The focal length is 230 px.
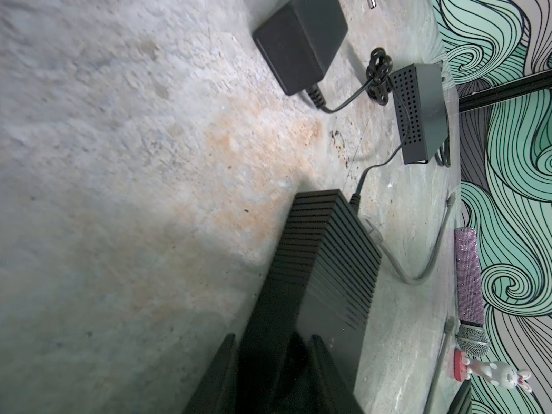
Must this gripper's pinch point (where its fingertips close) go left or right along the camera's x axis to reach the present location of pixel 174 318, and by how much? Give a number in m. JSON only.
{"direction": "left", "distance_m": 0.033}

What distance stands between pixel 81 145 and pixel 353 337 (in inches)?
5.42

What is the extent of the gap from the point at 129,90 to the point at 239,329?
0.097 metres

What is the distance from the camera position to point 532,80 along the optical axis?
25.42 inches

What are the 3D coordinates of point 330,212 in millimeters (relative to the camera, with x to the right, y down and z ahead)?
(26, 3, 113)

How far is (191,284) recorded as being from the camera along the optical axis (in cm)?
8.8

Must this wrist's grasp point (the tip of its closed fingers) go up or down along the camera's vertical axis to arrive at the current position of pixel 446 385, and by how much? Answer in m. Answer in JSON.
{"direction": "down", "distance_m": 0.239}

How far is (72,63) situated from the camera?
0.219ft

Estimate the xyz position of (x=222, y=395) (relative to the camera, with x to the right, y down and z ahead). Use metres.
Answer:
(-0.015, 0.050, 0.063)

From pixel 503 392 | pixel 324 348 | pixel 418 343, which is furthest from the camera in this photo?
pixel 503 392

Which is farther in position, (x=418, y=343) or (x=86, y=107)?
(x=418, y=343)

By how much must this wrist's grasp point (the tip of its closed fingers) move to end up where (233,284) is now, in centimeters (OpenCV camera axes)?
(-1.5, -2.1, 0.9)

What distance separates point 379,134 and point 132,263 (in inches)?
9.44

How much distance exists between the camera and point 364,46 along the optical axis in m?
0.223

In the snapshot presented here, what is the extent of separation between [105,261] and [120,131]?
0.127 feet

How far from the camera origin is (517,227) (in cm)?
61.7

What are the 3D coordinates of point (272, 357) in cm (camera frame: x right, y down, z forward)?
(-0.2, 5.2, 8.5)

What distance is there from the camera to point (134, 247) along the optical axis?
0.075 m

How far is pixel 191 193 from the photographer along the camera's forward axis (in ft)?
0.297

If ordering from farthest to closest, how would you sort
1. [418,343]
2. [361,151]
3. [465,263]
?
[465,263], [418,343], [361,151]

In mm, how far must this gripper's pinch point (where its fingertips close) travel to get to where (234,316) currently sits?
19

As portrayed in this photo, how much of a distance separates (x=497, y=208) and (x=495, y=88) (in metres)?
0.322

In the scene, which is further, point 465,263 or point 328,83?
point 465,263

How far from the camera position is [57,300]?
6.1 cm

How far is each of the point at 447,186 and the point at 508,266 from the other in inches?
12.65

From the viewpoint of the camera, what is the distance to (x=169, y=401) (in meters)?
0.079

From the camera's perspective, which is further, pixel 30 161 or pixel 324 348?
pixel 324 348
